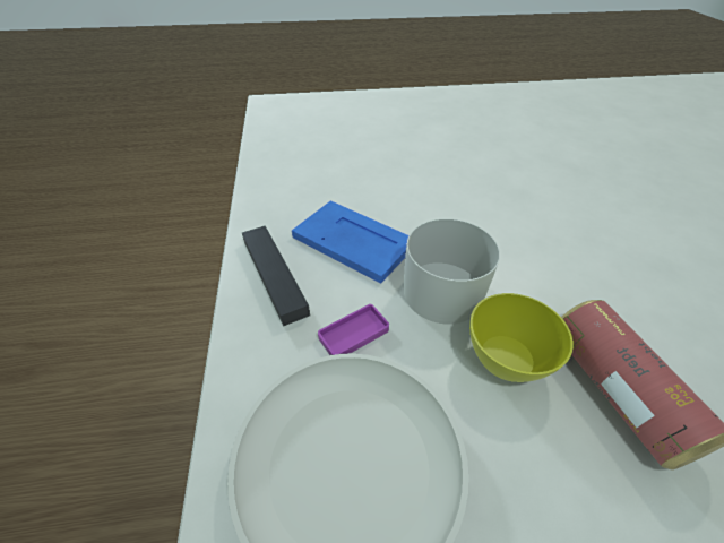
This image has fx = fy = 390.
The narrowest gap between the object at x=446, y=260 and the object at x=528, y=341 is 0.8 cm.
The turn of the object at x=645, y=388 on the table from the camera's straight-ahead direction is 18 degrees.
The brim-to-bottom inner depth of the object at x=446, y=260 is 6.2 cm.
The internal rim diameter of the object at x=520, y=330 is 8.2 cm.
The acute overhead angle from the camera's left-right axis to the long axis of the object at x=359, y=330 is 34 degrees.
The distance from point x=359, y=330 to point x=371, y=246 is 11.5 cm.
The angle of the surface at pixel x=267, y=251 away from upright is 90 degrees.
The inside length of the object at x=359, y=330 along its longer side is 6.1 cm.
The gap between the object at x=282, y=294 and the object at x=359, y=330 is 2.7 cm.
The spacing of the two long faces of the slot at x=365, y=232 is 1.5 cm.
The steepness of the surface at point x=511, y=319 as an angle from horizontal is 64 degrees.
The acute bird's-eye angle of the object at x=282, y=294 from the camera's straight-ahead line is 28 degrees.
